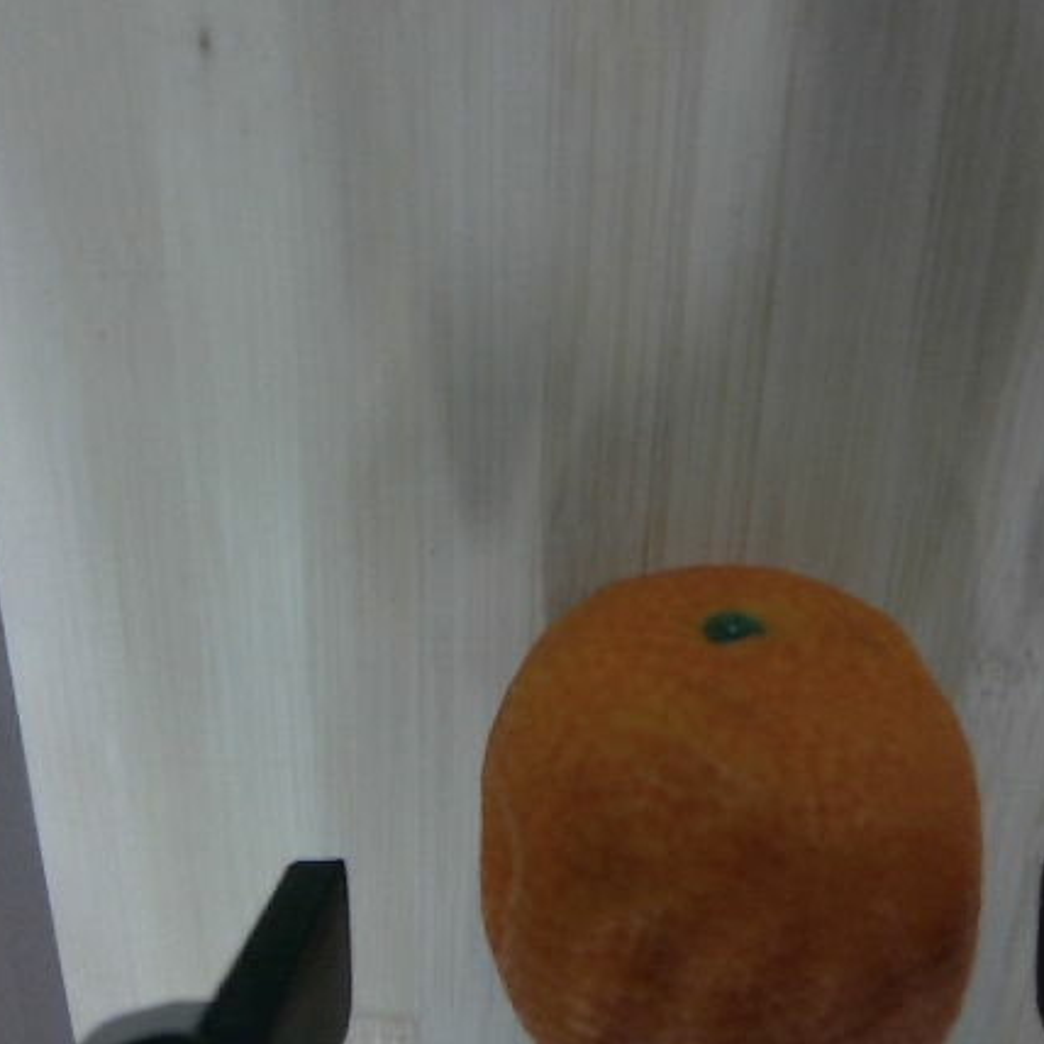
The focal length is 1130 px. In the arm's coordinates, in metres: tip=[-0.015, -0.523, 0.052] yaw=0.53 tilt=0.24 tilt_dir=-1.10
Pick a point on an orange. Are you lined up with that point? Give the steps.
Orange: pixel (730, 823)
Where the gripper would land: (684, 890)
Gap right in the picture ≈ 0.004 m
Gap up in the picture ≈ 0.026 m
Picture right, in the arm's axes = (cos(yaw), sin(yaw)) = (cos(0.53), sin(0.53)) = (0.863, 0.506)
Picture up, in the arm's axes = (-sin(yaw), cos(yaw)) = (-0.506, 0.863)
Move = gap right * picture right + gap up * picture up = 0.004 * (0.863, 0.506) + 0.026 * (-0.506, 0.863) = (-0.010, 0.024) m
New position = tip + move = (-0.015, -0.523) + (-0.010, 0.024) = (-0.025, -0.499) m
Distance to move = sqrt((-0.010)^2 + 0.024^2) = 0.026 m
Lined up (within 0.02 m)? 0.026 >= 0.02, so no
